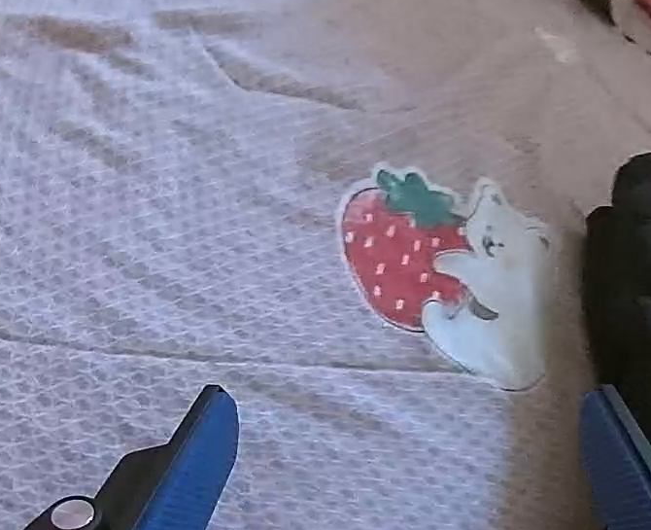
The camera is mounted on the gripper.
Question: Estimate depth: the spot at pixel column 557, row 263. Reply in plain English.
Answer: The spot at pixel column 557, row 263 is at a depth of 8.9 inches.

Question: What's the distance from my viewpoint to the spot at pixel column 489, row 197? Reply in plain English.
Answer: The distance between the lens and the spot at pixel column 489, row 197 is 9.2 inches.

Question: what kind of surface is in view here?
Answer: it's a pale, wrinkled fabric with a fine textured pattern.

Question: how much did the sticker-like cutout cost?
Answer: i can't tell its price from the photo.

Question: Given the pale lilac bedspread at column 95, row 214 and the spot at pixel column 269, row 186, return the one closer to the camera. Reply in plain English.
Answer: Looking at the pale lilac bedspread at column 95, row 214 and the spot at pixel column 269, row 186, what sits nearer the lens is the pale lilac bedspread at column 95, row 214.

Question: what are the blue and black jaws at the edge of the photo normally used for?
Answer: they're used for gripping and picking things up.

